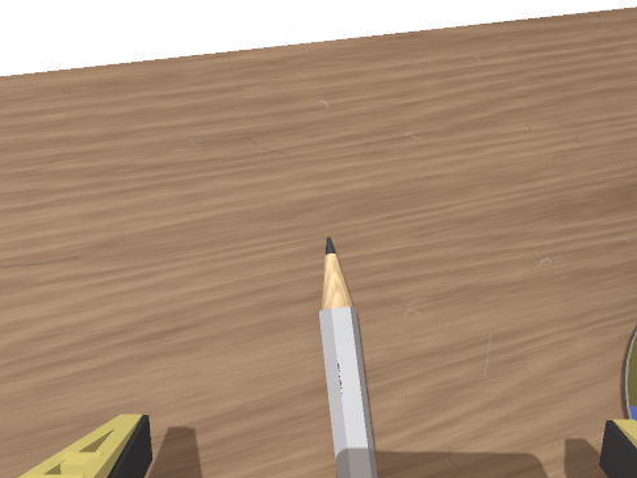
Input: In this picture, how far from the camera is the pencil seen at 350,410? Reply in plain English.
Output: About 4.7 inches from the camera.
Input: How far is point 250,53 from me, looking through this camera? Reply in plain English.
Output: Its depth is about 5.8 inches.
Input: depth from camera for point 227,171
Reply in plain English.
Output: Looks like 5.4 inches.
